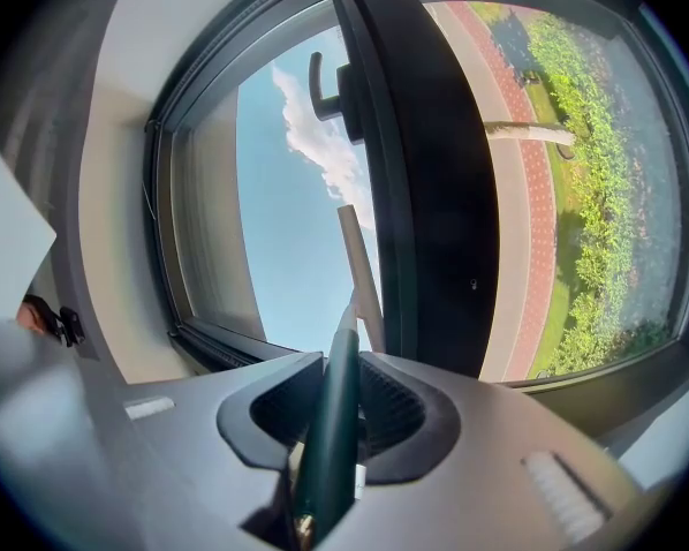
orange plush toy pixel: Not in this picture
farther object (the spot at (312,361) | the spot at (194,257)): The spot at (194,257)
camera range to the spot at (394,393): 6.9 centimeters
green handle position in the image: (327,423)
